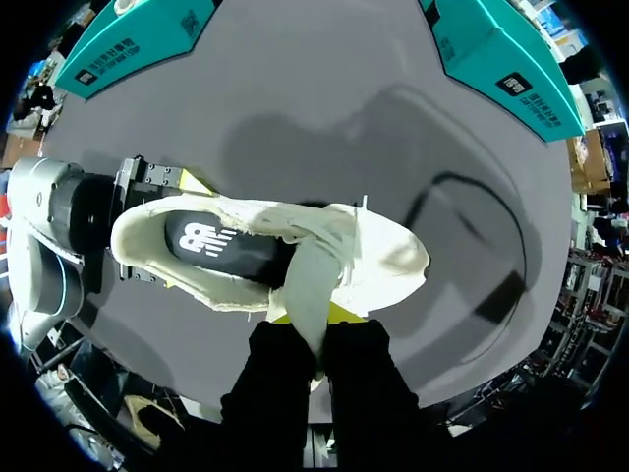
Question: How do the surface at <475, 178> and the dark insole near <221, 247> compare, which is closer to the camera?
Answer: the dark insole near <221, 247>

Question: How far is the dark insole near <221, 247> located from the surface at <426, 97> (centimetres)?
Answer: ~31.2 cm

Question: distance camera the surface at <426, 97>
In centimetres, please.
Answer: ~21.8 cm

Question: How far is the surface at <395, 185> from where the picture was taken (centimetres)?
Answer: ~22.6 cm

Question: What is the distance between the camera and the surface at <245, 340> (centimetres)?
Answer: ~23.2 cm

Question: The surface at <169, 255> is how far from the camera (centimetres)?
Answer: ~17.0 cm

Question: what is distance of the surface at <491, 201> to the camera
In centimetres, please.
Answer: ~23.6 cm

Question: What depth would a depth sensor at the camera report for the surface at <423, 324> (centimetres)?
Answer: ~24.4 cm

